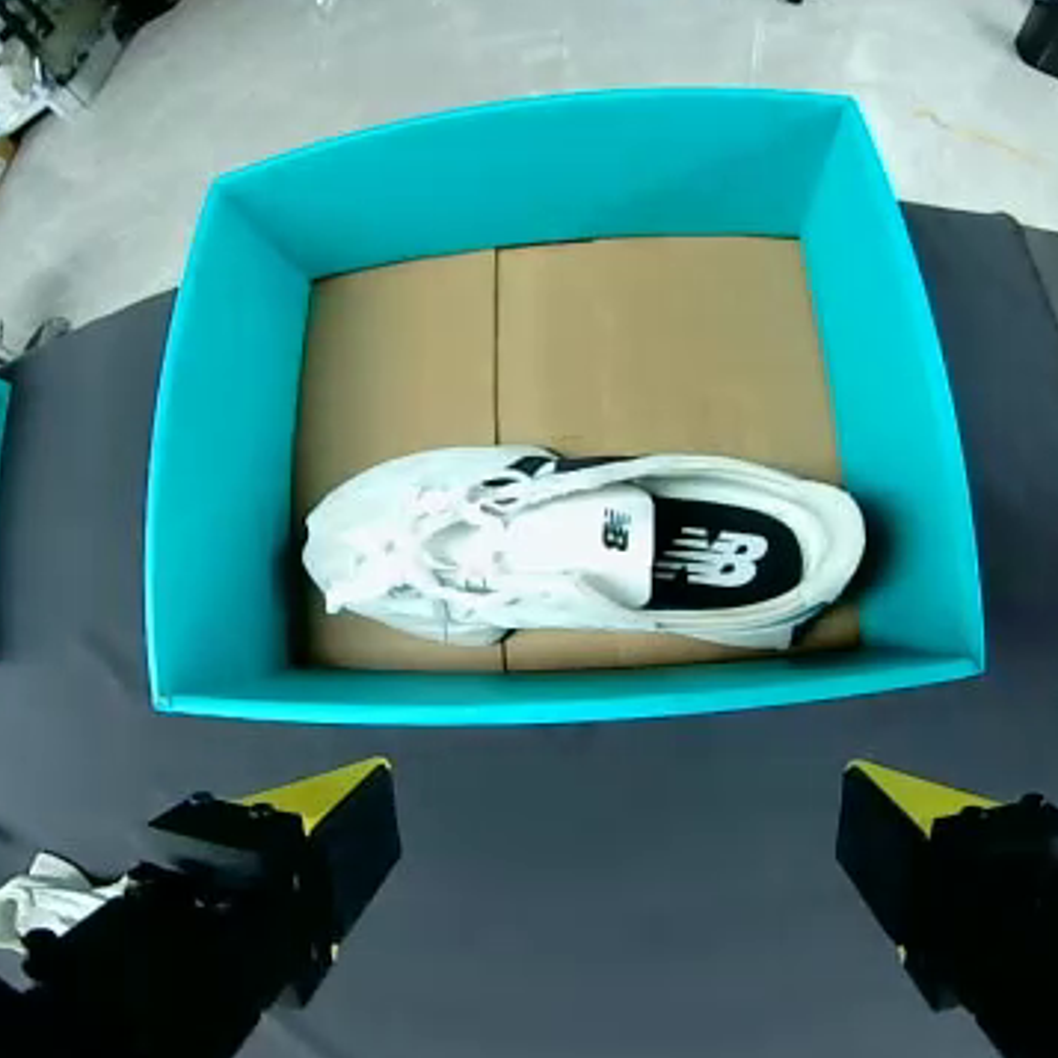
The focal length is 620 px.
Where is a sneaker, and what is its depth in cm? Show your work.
Pixel: (446, 543)
Endpoints: (583, 628), (584, 462)
Size in pixels = sqrt((584 - 583)^2 + (628 - 462)^2) = 166 px
Real size ≈ 7.3 cm
Distance from the camera = focal length * real size / size in pixels = 620 * 7.3 / 166 = 27.3 cm
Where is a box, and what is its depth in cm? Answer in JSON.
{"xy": [689, 164], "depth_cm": 31.2}
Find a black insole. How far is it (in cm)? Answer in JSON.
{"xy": [724, 555], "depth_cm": 31.3}
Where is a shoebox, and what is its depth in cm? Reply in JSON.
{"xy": [585, 274], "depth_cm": 38.4}
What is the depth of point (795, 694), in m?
0.220
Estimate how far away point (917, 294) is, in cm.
24.0
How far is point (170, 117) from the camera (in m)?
1.384
